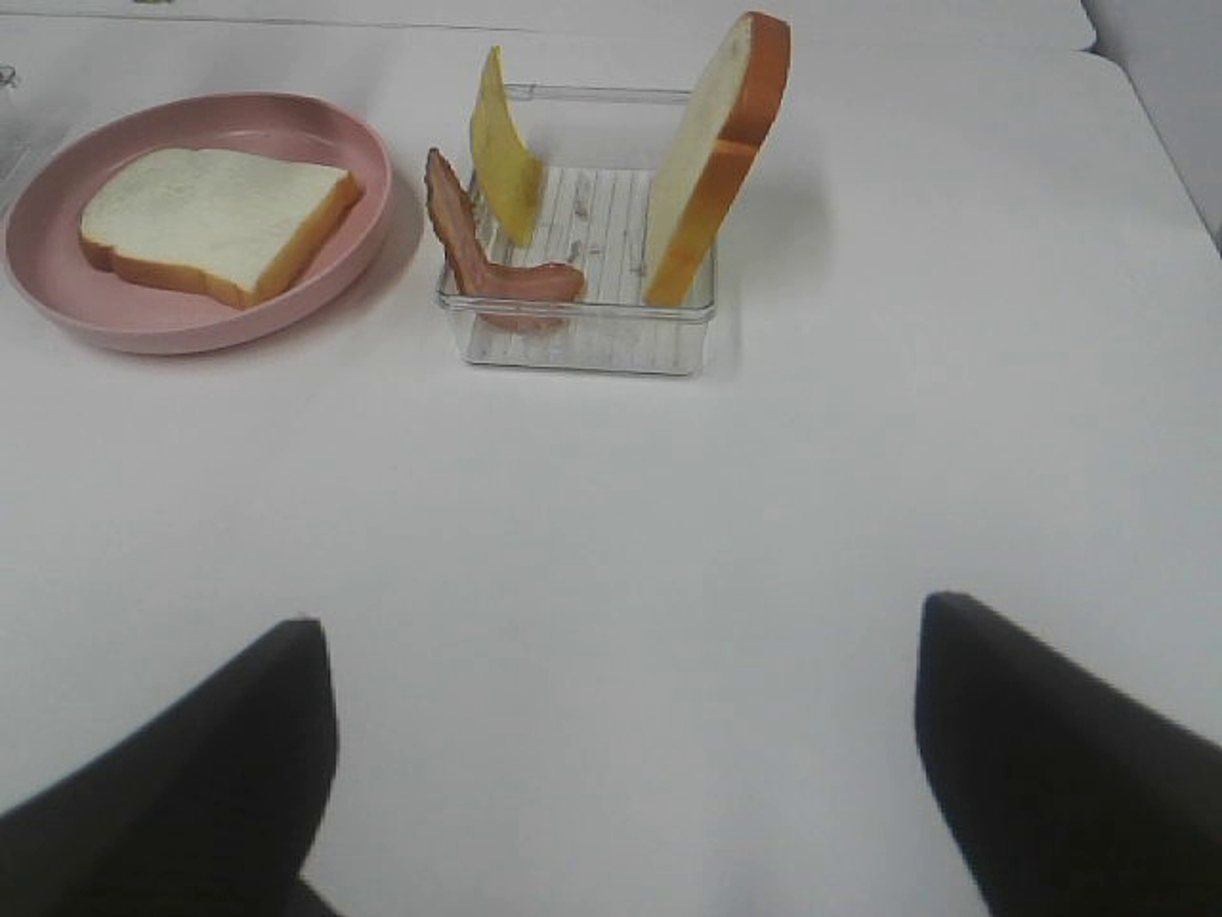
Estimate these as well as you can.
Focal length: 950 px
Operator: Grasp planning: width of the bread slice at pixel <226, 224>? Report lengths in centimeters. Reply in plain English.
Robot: Measured across, the bread slice at pixel <226, 224> comes to 12.9 cm.
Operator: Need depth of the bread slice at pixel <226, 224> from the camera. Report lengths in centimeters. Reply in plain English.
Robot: The camera sees the bread slice at pixel <226, 224> at a depth of 51.6 cm.
